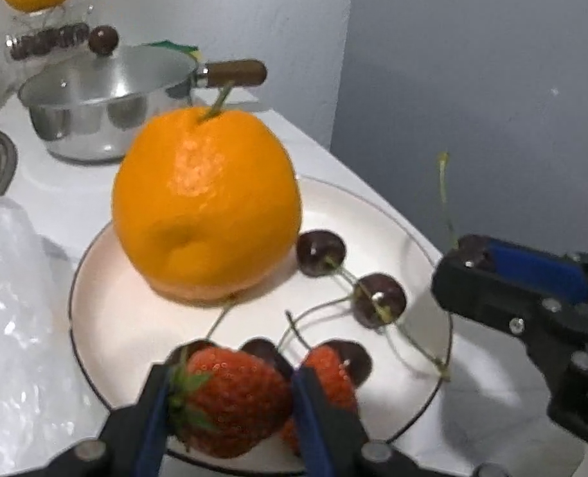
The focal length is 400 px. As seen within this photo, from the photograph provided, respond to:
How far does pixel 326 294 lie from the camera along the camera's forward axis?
0.213m

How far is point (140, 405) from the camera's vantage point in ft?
0.280

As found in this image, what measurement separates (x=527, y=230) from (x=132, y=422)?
0.399 meters

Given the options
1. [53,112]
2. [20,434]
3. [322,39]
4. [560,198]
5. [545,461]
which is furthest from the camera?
[322,39]

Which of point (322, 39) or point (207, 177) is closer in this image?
point (207, 177)

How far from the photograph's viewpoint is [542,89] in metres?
0.295

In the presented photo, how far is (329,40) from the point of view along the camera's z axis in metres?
0.712

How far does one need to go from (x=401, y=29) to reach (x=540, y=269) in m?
0.374

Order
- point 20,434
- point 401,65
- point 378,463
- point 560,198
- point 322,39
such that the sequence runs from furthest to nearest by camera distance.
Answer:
point 322,39 > point 401,65 > point 560,198 > point 20,434 > point 378,463

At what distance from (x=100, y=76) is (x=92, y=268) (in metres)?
0.217

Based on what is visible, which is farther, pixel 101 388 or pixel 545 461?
pixel 545 461

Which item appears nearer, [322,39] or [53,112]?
[53,112]

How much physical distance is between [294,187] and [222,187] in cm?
3.7

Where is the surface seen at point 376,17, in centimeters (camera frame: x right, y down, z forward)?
(11.1, -27.6, 43.1)

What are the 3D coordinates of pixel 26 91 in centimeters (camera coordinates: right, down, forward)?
(-22.9, -14.0, 27.4)

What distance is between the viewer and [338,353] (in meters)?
0.157

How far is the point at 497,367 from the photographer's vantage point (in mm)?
201

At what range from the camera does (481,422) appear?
173mm

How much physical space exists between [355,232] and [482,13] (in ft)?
0.927

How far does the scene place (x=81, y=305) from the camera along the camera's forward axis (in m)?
0.159

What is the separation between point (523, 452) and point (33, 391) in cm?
23.5

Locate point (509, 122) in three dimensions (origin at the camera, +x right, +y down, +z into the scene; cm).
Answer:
(21.8, -11.8, 34.1)

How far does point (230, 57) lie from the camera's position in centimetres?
63.3
